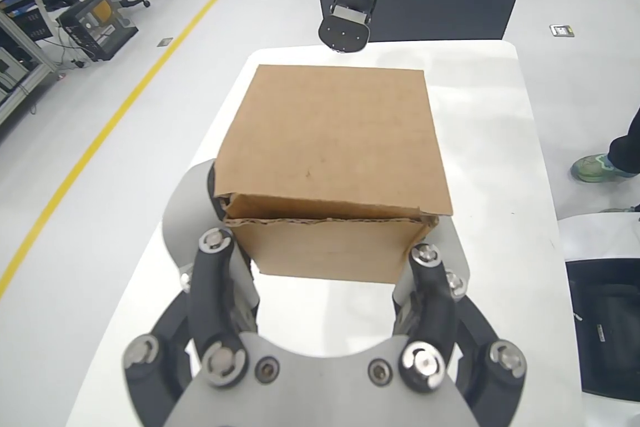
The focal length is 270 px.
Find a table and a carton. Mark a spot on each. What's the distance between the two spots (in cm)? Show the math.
Table: at (492, 165), depth ≈ 39.1 cm
Carton: at (333, 139), depth ≈ 9.8 cm
Gap across the image ≈ 25.0 cm
Depth gap = 39.1 - 9.8 = 29.3 cm
Straight-line distance = sqrt(gap across the image^2 + depth gap^2) = sqrt(25.0^2 + 29.3^2) = 38.5 cm
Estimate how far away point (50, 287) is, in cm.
117.8
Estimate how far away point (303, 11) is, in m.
2.11
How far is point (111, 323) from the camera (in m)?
0.37
